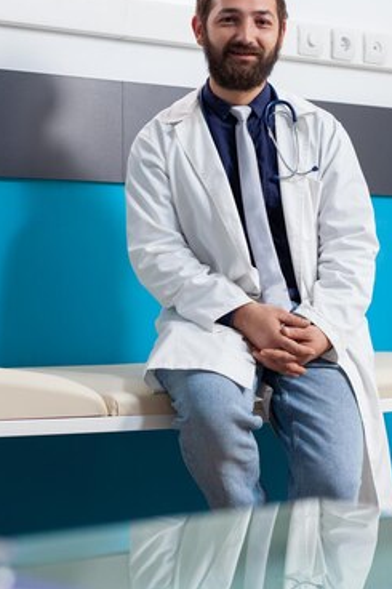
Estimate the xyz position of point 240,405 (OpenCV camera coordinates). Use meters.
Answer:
(0.08, 0.21, 2.41)

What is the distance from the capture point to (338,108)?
3400 millimetres

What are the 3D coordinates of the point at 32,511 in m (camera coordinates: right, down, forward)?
(-0.37, 0.49, 2.93)

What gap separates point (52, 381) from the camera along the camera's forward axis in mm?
2316

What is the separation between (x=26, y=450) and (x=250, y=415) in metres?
0.72

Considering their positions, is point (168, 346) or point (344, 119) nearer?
point (168, 346)

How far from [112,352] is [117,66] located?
67 centimetres

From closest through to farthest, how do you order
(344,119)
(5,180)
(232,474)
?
(232,474) < (5,180) < (344,119)

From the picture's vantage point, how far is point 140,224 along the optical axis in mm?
2661

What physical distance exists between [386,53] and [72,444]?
1.35 m

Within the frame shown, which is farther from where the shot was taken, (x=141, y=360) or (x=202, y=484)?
(x=141, y=360)

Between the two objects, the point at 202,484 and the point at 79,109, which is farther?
the point at 79,109

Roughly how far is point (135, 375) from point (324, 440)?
0.43 m

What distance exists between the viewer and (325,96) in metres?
3.40

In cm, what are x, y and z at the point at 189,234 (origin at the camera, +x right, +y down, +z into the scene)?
(-1, -12, 269)

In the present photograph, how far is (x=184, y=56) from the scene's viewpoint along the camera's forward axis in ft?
10.4

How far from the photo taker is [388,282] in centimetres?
350

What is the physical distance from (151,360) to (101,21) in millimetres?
924

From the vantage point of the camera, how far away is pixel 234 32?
2773mm

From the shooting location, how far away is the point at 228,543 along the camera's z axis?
67cm

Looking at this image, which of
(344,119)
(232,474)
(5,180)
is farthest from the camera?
(344,119)

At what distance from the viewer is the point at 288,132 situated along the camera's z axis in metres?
2.74

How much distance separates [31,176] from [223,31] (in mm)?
535
